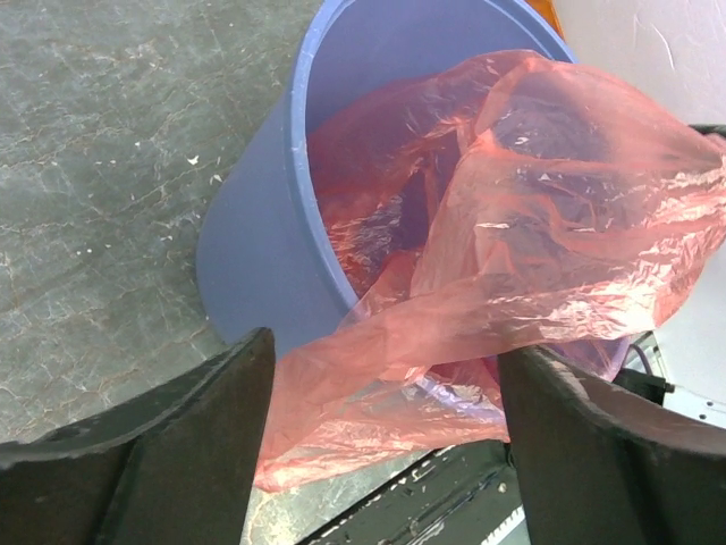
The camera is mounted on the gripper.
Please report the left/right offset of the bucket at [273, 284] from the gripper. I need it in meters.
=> 0.054 to the left
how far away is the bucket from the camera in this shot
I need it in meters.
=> 0.240
